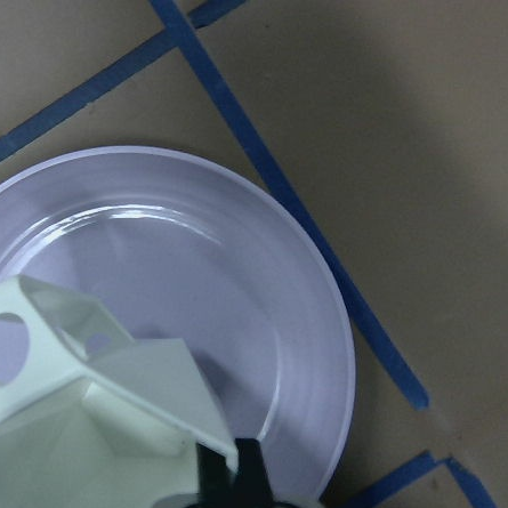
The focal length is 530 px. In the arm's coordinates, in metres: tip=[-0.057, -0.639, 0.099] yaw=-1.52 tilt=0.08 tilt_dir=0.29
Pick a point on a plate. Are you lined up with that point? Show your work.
Plate: pixel (202, 263)
Spot straight below the gripper: (222, 390)
Error right in the image ≈ -0.009 m
Error up in the image ≈ 0.061 m
Image right, in the arm's axes = (cos(yaw), sin(yaw)) = (cos(-1.52), sin(-1.52)) = (0.051, -0.999)
Image up, in the arm's axes = (-sin(yaw), cos(yaw)) = (0.999, 0.051)
Move = error right · image right + error up · image up = -0.009 · (0.051, -0.999) + 0.061 · (0.999, 0.051) = (0.060, 0.012) m
New position = tip + move = (-0.057, -0.639) + (0.060, 0.012) = (0.003, -0.627) m
Length of the move = √(0.060² + 0.012²) = 0.061 m
Lined up (within 0.02 m)? 0.061 ≥ 0.02, so no
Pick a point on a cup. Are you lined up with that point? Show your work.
Cup: pixel (75, 422)
Spot straight below the gripper: (222, 390)
Error right in the image ≈ -0.057 m
Error up in the image ≈ 0.001 m
Image right, in the arm's axes = (cos(yaw), sin(yaw)) = (cos(-1.52), sin(-1.52)) = (0.051, -0.999)
Image up, in the arm's axes = (-sin(yaw), cos(yaw)) = (0.999, 0.051)
Move = error right · image right + error up · image up = -0.057 · (0.051, -0.999) + 0.001 · (0.999, 0.051) = (-0.002, 0.057) m
New position = tip + move = (-0.057, -0.639) + (-0.002, 0.057) = (-0.059, -0.582) m
Length of the move = √((-0.002)² + 0.057²) = 0.057 m
Lined up (within 0.02 m)? 0.057 ≥ 0.02, so no
